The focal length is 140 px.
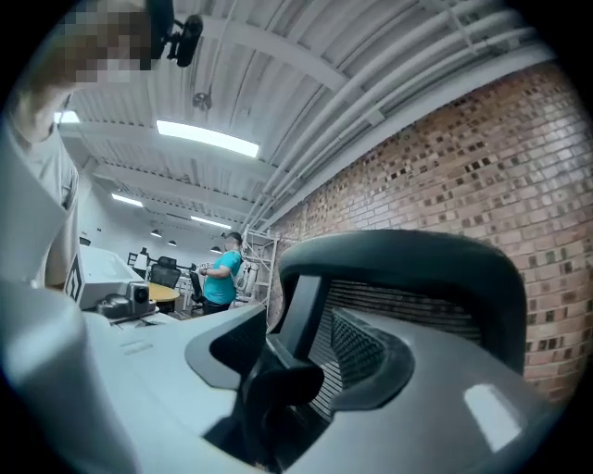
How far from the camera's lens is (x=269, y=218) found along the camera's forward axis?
3.594 meters

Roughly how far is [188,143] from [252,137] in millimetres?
990

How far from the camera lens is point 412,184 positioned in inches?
28.86

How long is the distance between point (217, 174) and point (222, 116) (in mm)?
1369

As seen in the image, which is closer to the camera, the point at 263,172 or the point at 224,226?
the point at 263,172

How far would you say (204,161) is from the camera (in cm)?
181.9

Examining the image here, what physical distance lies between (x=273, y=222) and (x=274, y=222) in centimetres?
9.0

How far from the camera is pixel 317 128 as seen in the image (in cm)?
115.0

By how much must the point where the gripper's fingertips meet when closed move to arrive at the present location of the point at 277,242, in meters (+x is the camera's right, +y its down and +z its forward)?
(-0.375, 0.025, 2.450)

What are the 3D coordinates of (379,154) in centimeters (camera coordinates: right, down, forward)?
(70.3, -72.7, 100.8)

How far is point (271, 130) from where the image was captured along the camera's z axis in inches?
61.79

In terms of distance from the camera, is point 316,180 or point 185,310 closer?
point 316,180

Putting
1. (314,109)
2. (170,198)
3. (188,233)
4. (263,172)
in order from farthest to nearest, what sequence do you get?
1. (188,233)
2. (170,198)
3. (263,172)
4. (314,109)

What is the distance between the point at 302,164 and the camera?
1.604 metres

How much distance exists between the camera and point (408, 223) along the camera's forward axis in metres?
0.730

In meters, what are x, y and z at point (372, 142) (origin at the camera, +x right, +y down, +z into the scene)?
(0.702, -0.914, 1.090)

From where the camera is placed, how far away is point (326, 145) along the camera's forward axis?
146.8 centimetres

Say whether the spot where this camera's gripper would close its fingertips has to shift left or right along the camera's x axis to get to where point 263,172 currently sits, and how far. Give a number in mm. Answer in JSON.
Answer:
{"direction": "left", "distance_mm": 551}

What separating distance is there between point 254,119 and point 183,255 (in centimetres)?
505.1

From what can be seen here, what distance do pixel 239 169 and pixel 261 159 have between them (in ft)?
1.323

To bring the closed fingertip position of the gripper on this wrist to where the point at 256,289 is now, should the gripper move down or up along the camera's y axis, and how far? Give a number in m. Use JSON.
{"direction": "down", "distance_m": 1.096}

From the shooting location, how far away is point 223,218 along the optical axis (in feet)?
15.161

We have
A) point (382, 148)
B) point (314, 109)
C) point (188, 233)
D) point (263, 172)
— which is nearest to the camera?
point (382, 148)

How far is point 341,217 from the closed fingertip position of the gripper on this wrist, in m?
1.265

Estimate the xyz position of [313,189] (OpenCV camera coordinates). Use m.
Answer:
(0.211, -0.667, 1.854)

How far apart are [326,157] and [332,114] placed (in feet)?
1.769

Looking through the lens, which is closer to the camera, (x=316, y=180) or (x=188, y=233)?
(x=316, y=180)
